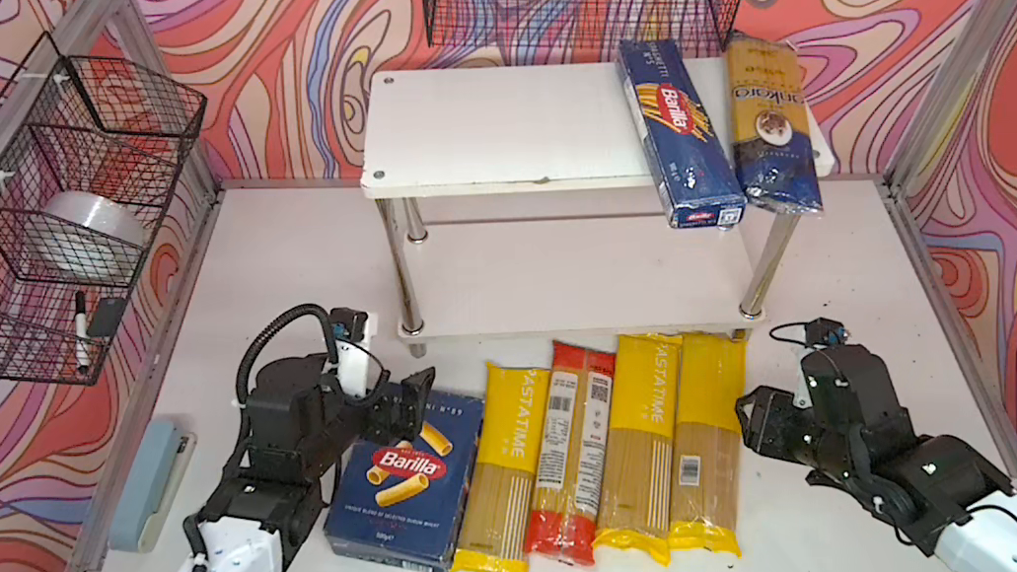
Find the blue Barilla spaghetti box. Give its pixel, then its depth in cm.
(692, 169), 75.0 cm
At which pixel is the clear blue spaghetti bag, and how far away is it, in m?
(774, 153), 0.737 m
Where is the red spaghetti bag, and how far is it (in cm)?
(563, 515), 84.1 cm
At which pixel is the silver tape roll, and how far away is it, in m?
(88, 234), 0.707 m
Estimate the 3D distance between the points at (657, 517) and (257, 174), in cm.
86.7
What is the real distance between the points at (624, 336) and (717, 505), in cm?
26.0
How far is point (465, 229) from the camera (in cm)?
108.8
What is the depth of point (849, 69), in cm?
112.8
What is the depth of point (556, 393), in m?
0.957
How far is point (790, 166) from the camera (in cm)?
72.7
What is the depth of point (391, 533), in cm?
79.1
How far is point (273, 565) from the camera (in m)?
0.574
